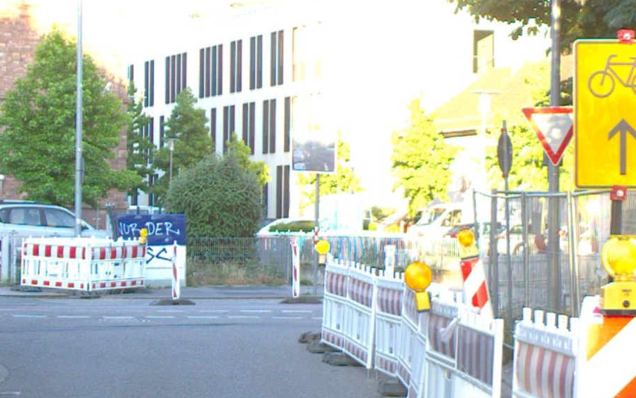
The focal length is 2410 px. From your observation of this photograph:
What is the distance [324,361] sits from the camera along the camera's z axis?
27533 millimetres

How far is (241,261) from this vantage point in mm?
55098

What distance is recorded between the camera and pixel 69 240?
50.2m

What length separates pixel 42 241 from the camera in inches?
2203

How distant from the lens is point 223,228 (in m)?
55.9
